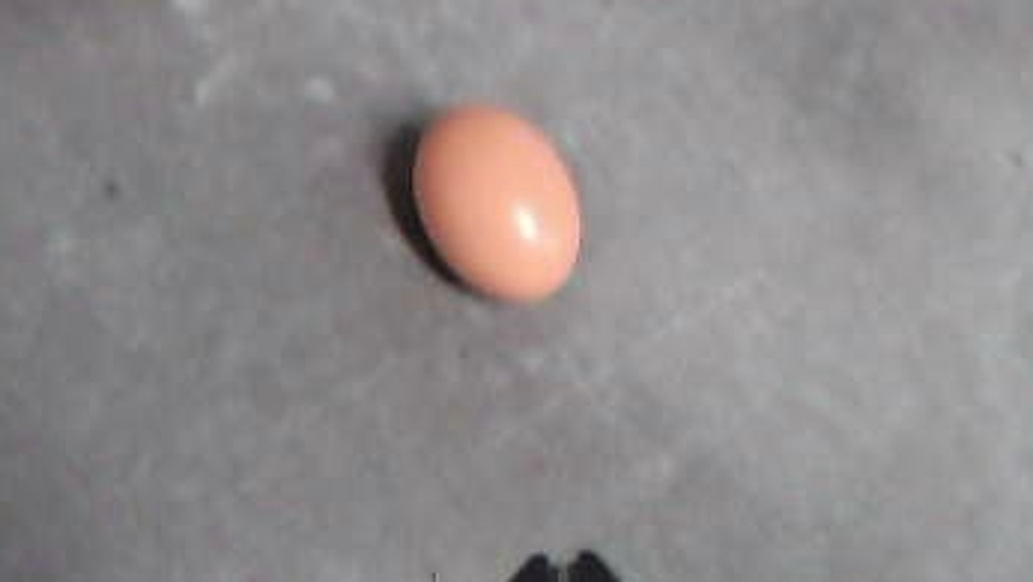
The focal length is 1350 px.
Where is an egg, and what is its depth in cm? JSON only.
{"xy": [494, 189], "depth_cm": 36.8}
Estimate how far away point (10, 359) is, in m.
0.325
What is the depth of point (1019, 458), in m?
0.461
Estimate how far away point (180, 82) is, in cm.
38.2
